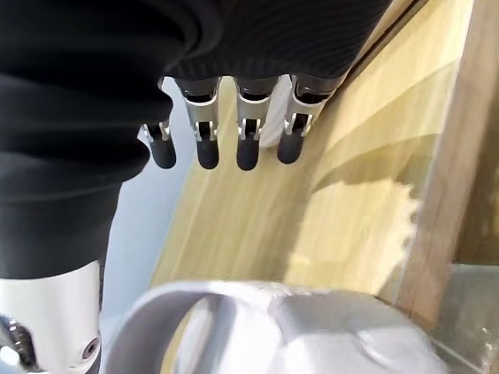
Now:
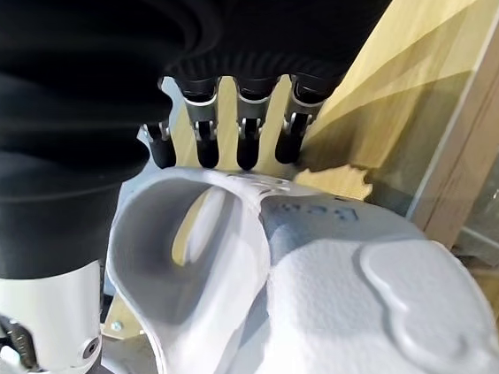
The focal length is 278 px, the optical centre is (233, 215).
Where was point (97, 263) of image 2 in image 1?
on the gripper
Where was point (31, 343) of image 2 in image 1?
on the gripper
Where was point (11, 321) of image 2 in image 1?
on the gripper
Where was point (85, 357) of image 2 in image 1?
on the gripper
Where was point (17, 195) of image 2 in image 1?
on the gripper
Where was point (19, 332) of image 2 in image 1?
on the gripper
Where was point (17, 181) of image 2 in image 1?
on the gripper
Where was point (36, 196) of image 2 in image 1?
on the gripper
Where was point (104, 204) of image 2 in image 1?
on the gripper
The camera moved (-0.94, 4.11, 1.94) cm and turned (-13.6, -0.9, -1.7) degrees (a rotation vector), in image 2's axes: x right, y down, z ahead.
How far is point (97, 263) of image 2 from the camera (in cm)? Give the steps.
Same point in image 1: it moves with the camera, so can't triangulate
Estimated depth ≈ 7.2 cm
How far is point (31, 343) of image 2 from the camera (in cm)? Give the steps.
Same point in image 1: it moves with the camera, so can't triangulate
Estimated depth ≈ 7.2 cm
